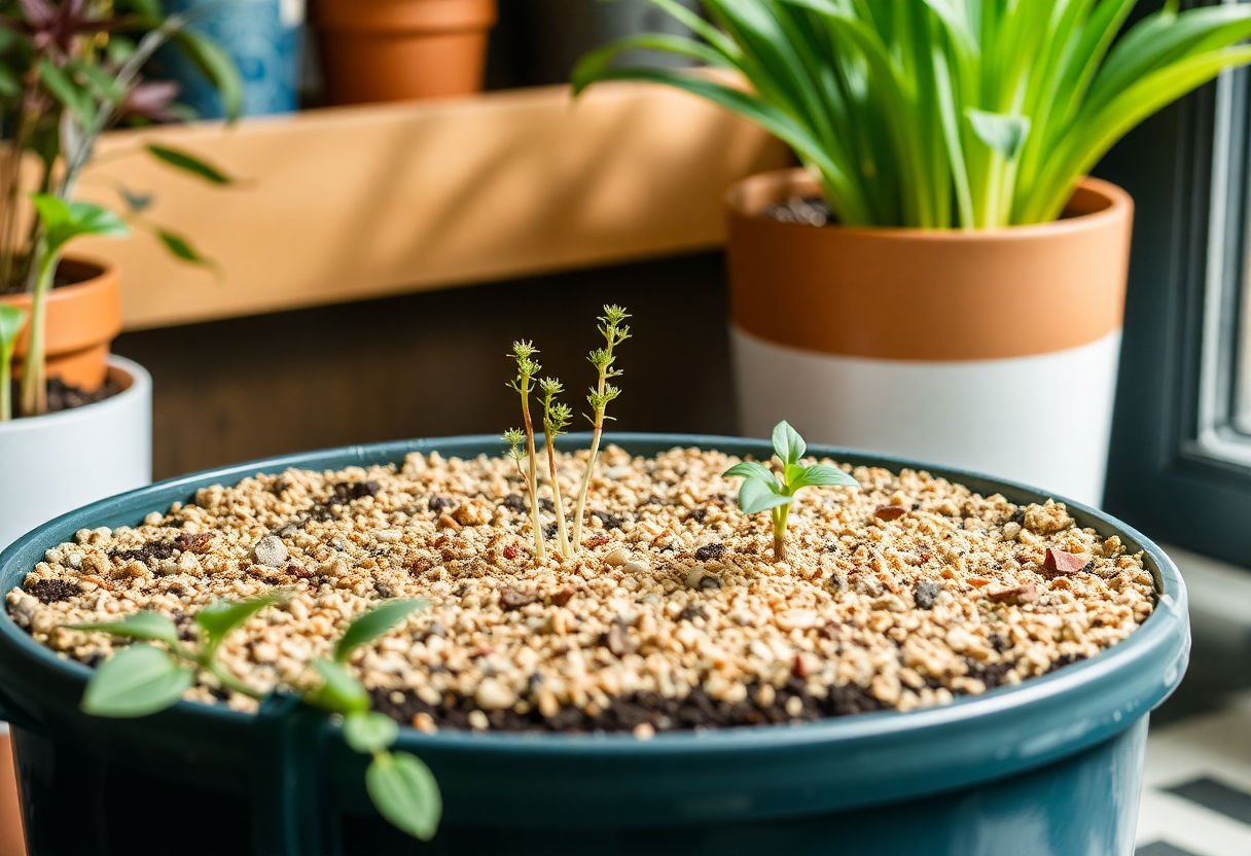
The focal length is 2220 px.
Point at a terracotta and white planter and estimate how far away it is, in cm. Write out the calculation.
Pixel: (933, 335)
Opposite edges: (730, 301), (1117, 362)
Size in pixels = √((1117 - 730)² + (362 - 301)²) = 392 px
True size ≈ 16.6 cm
Distance from the camera = focal length × true size / size in pixels = 2220 × 16.6 / 392 = 94.0 cm
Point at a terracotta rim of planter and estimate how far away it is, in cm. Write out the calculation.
Pixel: (928, 278)
Opposite edges: (729, 271), (1123, 282)
Size in pixels = √((1123 - 729)² + (282 - 271)²) = 394 px
True size ≈ 16.6 cm
Distance from the camera = focal length × true size / size in pixels = 2220 × 16.6 / 394 = 93.5 cm
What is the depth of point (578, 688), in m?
0.59
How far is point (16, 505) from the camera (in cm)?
89.0
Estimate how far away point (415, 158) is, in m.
1.13
